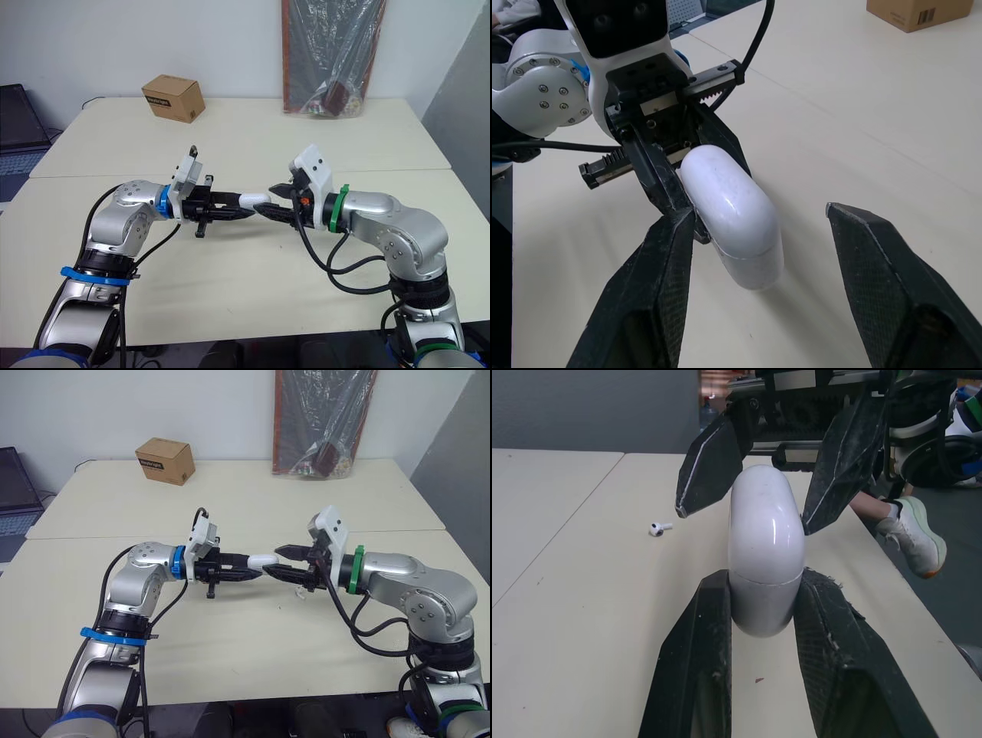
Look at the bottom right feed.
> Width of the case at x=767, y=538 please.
0.020 meters
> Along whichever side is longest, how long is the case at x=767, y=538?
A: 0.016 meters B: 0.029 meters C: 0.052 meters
C
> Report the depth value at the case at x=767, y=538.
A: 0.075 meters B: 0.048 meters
A
